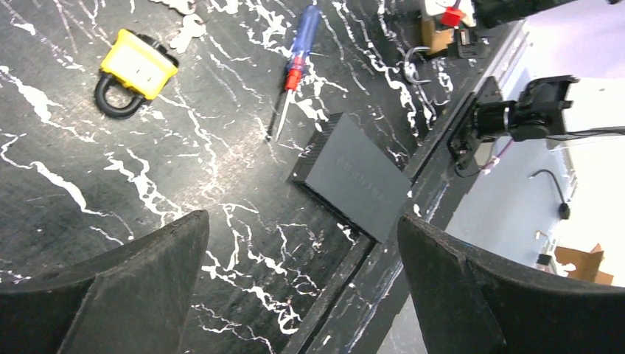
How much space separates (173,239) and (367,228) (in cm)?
32.9

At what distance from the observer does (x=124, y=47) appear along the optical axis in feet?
0.80

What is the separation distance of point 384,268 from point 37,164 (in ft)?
1.39

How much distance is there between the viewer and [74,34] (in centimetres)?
24.9

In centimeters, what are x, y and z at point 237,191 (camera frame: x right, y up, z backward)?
(-7.2, -1.2, -33.5)

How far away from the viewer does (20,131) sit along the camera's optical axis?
0.23m

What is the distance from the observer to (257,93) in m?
0.34

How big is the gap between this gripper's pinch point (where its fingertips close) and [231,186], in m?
0.20

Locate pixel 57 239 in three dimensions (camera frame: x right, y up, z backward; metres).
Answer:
(-0.197, -0.047, -0.250)

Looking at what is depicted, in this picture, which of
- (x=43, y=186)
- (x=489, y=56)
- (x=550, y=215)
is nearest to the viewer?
(x=43, y=186)

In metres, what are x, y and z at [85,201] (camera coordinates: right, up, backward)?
(-0.181, -0.018, -0.259)

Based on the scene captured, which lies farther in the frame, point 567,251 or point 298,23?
point 567,251

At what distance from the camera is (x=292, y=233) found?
377 mm

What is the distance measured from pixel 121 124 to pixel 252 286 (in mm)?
208

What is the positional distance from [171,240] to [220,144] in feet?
0.73

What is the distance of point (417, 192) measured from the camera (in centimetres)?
51.4

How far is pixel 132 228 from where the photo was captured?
28.0 centimetres

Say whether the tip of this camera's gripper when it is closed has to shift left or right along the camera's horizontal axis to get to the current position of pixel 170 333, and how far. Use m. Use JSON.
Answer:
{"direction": "left", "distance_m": 0.045}

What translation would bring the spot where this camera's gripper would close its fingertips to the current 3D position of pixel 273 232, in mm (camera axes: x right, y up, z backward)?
(-35, -42, -213)

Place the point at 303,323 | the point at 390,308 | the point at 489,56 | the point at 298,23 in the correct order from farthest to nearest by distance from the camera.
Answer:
the point at 489,56
the point at 390,308
the point at 303,323
the point at 298,23

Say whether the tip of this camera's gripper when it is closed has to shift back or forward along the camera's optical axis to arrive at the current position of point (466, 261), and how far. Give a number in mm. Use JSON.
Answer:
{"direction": "back", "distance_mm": 62}

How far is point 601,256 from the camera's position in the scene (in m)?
1.84

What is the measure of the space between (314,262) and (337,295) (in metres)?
0.07

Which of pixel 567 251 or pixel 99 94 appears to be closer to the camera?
pixel 99 94

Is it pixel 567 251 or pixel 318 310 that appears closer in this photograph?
pixel 318 310

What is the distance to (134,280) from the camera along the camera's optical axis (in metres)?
0.09
